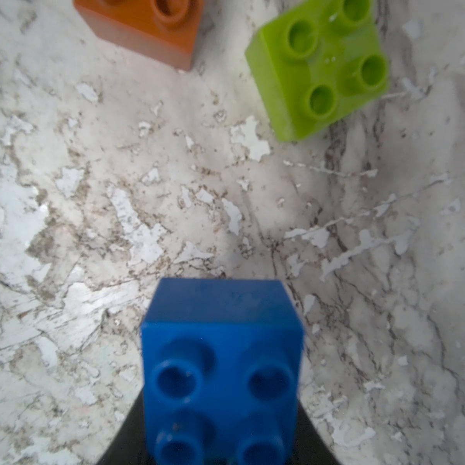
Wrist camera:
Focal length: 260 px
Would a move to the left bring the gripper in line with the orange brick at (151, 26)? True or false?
true

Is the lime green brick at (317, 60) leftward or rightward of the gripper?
right

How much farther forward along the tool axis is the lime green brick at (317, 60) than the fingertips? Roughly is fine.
3 centimetres

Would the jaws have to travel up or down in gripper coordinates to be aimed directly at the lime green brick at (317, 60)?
up

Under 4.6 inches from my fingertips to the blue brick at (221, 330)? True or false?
true

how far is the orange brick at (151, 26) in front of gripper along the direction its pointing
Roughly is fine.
2 centimetres

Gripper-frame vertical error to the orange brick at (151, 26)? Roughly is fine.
10 centimetres up

